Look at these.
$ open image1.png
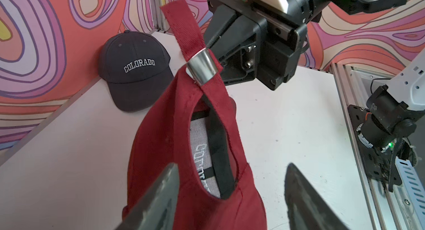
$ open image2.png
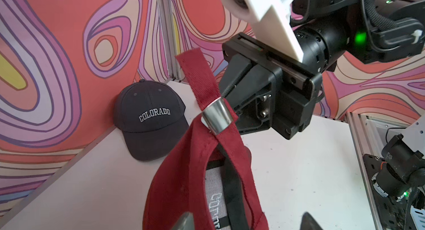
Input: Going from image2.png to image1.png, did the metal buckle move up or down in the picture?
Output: up
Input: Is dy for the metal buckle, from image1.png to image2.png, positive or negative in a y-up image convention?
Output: negative
